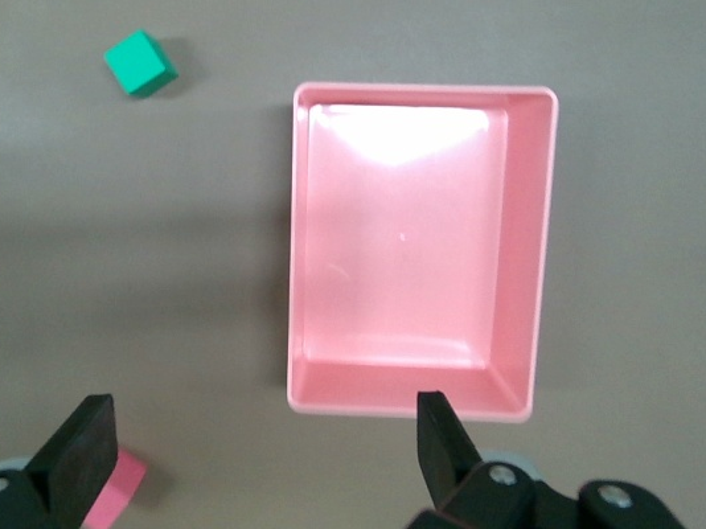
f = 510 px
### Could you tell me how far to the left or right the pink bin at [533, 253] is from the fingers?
Right by 24.3 cm.

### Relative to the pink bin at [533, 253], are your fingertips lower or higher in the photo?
Lower.

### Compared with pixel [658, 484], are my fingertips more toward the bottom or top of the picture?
Top.

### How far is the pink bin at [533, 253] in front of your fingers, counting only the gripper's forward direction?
33.5 cm.

